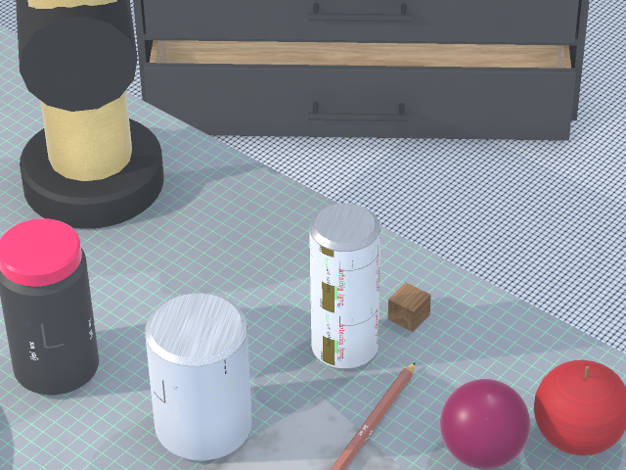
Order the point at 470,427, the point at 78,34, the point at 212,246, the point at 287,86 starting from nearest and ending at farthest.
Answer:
1. the point at 470,427
2. the point at 78,34
3. the point at 212,246
4. the point at 287,86

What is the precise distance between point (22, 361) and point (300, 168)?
131.7cm

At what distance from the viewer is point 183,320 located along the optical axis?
1.349m

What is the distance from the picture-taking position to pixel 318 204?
5.280 ft

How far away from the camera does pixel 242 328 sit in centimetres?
134.3

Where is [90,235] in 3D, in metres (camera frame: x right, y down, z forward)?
(-0.189, 0.000, 1.583)

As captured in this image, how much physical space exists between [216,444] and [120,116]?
0.325 metres

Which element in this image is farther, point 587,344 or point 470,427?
point 587,344

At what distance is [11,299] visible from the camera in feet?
4.524

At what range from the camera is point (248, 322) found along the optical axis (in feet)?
4.931

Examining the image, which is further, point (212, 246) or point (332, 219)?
point (212, 246)

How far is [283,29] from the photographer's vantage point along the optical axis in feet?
8.789

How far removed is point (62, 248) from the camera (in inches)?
54.14

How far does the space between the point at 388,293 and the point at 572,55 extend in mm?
1306

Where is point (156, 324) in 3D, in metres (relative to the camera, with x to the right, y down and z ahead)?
(-0.113, 0.065, 1.346)

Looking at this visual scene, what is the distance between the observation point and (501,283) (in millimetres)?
2527

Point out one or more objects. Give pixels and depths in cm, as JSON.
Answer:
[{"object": "cube", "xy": [409, 306], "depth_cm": 147.9}, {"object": "jar", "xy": [47, 306], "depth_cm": 137.6}]

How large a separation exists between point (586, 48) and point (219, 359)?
1.713 meters
